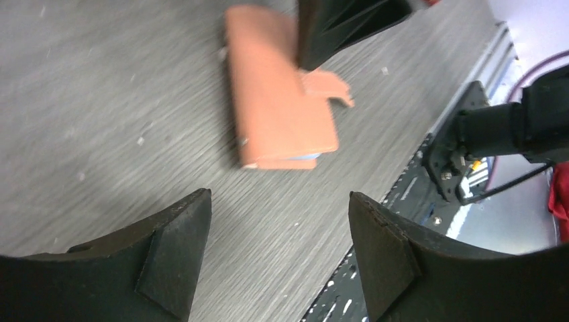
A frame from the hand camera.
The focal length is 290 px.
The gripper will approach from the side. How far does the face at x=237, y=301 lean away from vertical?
90°

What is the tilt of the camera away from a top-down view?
35°

